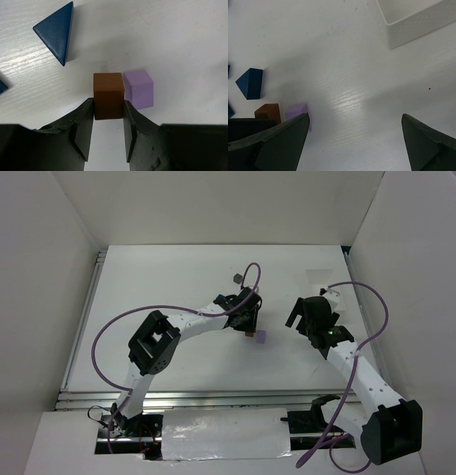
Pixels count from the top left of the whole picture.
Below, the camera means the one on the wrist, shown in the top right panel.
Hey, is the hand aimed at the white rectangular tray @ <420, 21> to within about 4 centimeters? no
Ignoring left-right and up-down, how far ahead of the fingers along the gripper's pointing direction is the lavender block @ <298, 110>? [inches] About 2.9 inches along the axis.
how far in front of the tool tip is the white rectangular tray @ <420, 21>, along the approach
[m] 0.102 meters forward.
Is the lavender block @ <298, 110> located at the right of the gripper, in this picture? no
